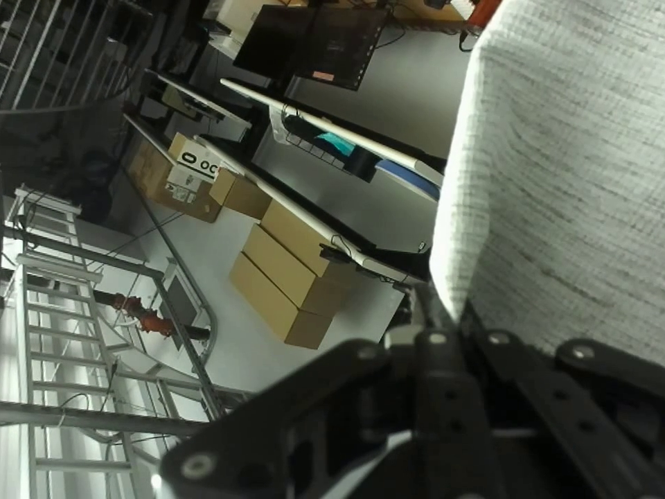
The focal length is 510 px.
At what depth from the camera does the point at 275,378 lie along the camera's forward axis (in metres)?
2.284

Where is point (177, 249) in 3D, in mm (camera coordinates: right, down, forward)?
(-1052, -2, 3479)

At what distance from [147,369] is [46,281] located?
108.1cm

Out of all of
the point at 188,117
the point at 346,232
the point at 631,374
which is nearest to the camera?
the point at 631,374

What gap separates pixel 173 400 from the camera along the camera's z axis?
84.18 inches

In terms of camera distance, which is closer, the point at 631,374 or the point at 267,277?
the point at 631,374

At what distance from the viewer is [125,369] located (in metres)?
2.187

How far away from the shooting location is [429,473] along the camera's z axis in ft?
0.246

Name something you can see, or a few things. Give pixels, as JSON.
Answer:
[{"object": "curtain", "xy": [623, 173]}]

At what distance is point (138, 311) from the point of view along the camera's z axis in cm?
289.1

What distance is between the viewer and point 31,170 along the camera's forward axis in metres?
4.145

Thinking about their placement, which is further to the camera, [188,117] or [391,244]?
[188,117]

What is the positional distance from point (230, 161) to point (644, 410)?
2245 millimetres

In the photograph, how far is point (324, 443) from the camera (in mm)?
111

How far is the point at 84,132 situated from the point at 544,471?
4783 millimetres

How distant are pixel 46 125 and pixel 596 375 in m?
4.764

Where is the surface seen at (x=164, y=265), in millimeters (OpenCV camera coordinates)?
(-1142, 106, 3483)

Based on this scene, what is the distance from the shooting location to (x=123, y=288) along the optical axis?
316.7 centimetres
